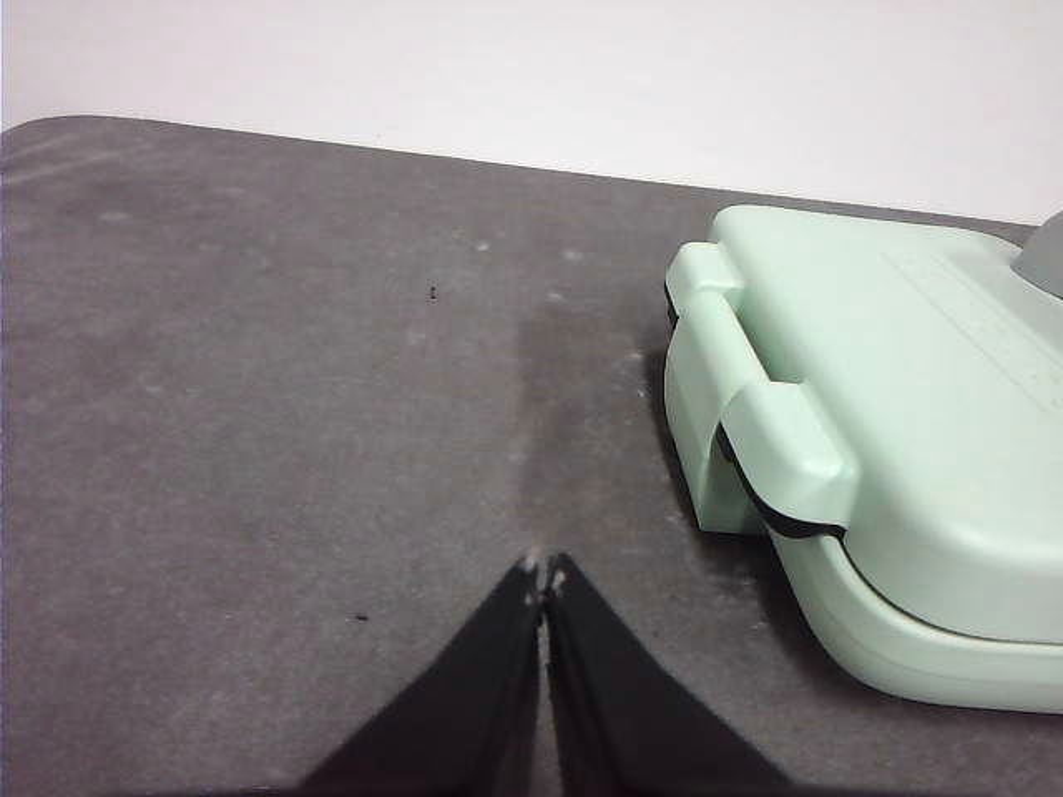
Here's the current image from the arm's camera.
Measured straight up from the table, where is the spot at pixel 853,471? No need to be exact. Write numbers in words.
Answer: Eighty millimetres.
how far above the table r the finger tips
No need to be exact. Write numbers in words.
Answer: One hundred sixteen millimetres.
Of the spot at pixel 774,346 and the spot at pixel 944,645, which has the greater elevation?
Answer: The spot at pixel 774,346.
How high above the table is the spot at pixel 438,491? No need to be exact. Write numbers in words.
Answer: Zero millimetres.
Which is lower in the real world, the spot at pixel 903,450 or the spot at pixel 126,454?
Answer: The spot at pixel 126,454.
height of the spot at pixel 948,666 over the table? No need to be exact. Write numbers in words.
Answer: Forty-six millimetres.
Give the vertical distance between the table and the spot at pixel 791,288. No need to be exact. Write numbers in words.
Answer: Eighty-eight millimetres.
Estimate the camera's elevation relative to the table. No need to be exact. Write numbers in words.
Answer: Two hundred nine millimetres.
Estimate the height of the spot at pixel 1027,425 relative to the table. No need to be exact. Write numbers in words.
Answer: Ninety millimetres.
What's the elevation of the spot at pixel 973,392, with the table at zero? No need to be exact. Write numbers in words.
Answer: Ninety millimetres.
